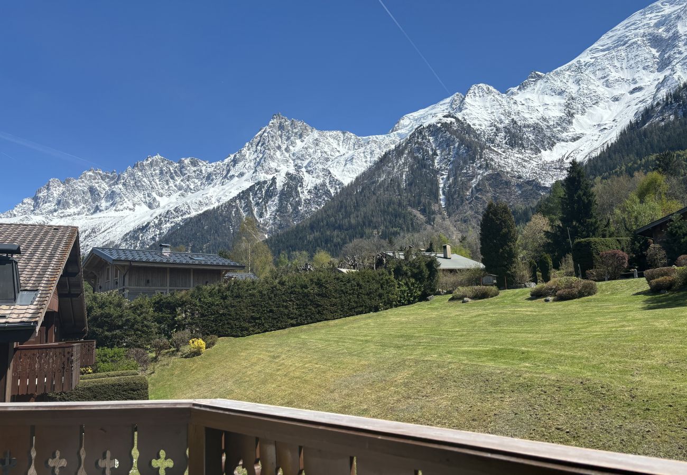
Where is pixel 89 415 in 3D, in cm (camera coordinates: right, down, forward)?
(-165, 116, 293)

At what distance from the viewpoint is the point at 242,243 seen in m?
69.4

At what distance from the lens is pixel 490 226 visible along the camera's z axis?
38.5m

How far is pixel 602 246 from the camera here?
3042cm

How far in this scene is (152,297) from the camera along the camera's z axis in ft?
86.6

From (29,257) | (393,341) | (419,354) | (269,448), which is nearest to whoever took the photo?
(269,448)

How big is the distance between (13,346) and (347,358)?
1103 cm

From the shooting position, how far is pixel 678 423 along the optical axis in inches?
310

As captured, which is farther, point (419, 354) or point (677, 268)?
point (677, 268)

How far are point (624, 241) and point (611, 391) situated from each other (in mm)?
28018

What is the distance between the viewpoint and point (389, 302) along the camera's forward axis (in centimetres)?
3372

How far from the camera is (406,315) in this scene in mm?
28391

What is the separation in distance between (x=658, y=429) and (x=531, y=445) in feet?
27.5

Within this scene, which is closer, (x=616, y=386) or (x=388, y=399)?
(x=616, y=386)

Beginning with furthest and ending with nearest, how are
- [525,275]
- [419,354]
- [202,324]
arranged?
[525,275] > [202,324] > [419,354]

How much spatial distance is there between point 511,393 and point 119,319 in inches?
820

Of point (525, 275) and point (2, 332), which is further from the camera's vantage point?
point (525, 275)

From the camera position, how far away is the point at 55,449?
3.05 m

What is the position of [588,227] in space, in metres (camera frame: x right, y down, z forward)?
(25.80, -1.03, 47.25)

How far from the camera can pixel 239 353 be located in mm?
22875

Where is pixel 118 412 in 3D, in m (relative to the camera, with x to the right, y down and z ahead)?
(-1.44, 1.12, 2.87)

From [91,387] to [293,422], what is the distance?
1593cm

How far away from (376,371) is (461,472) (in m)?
14.0
